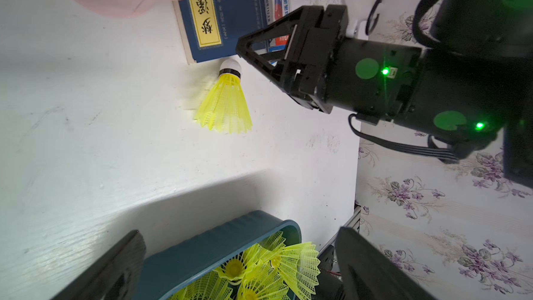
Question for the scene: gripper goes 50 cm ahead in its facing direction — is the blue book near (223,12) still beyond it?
no
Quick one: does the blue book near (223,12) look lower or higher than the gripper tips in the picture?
higher
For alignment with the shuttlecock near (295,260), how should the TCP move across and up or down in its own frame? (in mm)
right 70; down 185
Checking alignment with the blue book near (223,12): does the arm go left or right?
left
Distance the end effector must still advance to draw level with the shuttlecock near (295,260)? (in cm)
10
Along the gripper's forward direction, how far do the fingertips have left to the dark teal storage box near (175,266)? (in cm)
5
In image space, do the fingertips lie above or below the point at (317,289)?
above
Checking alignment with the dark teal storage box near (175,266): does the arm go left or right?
left
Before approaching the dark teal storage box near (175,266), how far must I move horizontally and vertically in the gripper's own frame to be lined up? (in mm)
left 63; down 109
